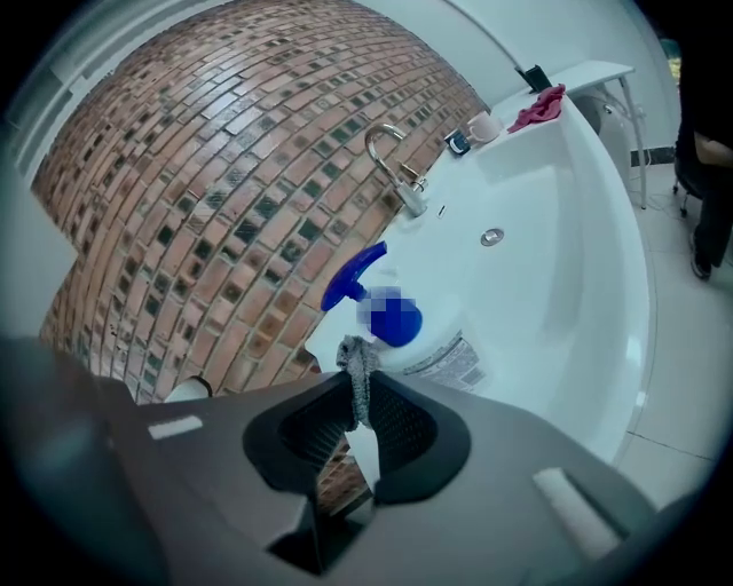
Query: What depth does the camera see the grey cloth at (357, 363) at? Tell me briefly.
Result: From where the picture was taken, the grey cloth at (357, 363) is about 10.2cm away.
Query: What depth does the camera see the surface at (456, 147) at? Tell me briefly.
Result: From where the picture was taken, the surface at (456, 147) is about 48.6cm away.
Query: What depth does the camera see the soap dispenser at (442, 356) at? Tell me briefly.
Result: From where the picture was taken, the soap dispenser at (442, 356) is about 9.5cm away.
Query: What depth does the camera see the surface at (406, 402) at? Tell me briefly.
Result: From where the picture was taken, the surface at (406, 402) is about 7.0cm away.
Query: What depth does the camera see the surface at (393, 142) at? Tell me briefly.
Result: From where the picture was taken, the surface at (393, 142) is about 47.8cm away.
